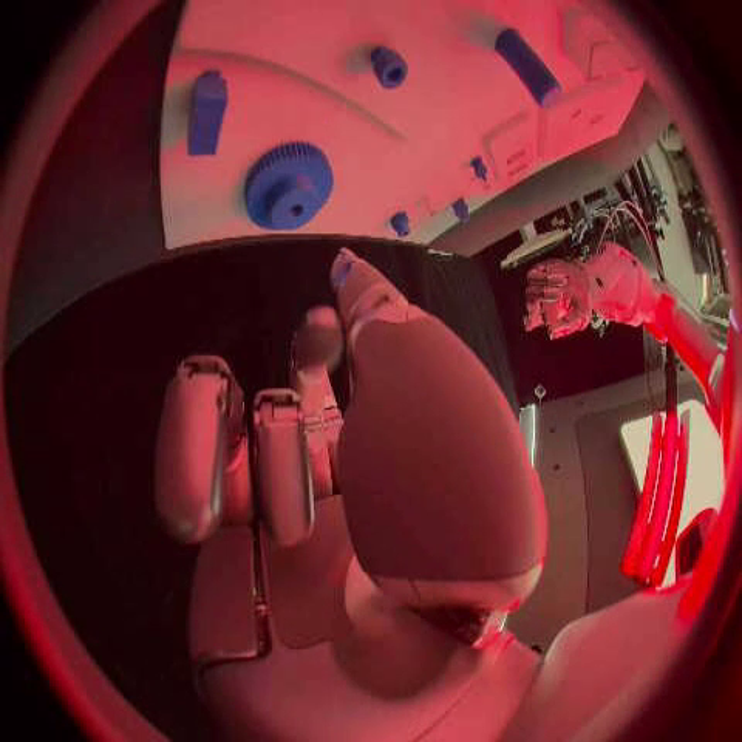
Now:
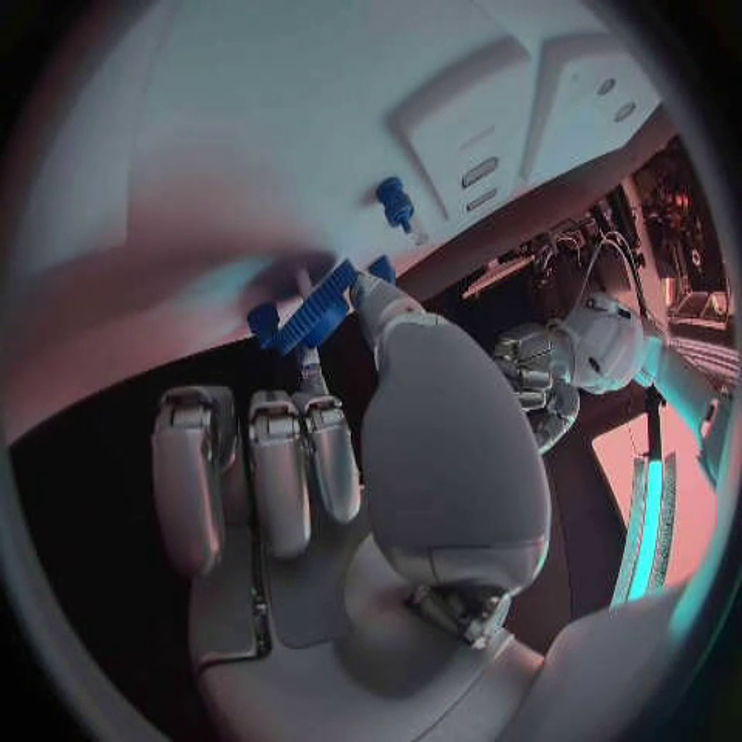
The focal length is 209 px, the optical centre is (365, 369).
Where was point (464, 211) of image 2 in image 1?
[506, 176]
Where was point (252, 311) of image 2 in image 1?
[396, 214]
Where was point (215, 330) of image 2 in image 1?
[375, 219]
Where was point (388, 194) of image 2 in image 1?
[477, 163]
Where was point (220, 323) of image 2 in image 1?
[379, 215]
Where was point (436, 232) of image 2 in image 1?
[491, 188]
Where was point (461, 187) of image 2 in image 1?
[507, 163]
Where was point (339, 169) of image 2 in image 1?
[463, 151]
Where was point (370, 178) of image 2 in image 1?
[470, 156]
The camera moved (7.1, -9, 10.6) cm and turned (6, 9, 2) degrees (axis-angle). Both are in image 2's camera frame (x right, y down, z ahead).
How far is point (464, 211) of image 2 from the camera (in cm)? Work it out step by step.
In image 1: (506, 176)
Lens distortion: too large to triangulate
Depth by eye ≈ 12.2 cm
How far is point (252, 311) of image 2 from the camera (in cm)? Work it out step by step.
In image 1: (396, 214)
Lens distortion: too large to triangulate
Depth by eye ≈ 12.5 cm
